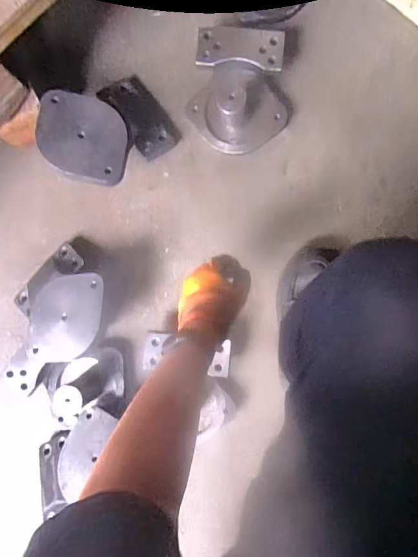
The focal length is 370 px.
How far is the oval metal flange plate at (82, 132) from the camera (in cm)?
58.8
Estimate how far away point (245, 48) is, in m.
0.613
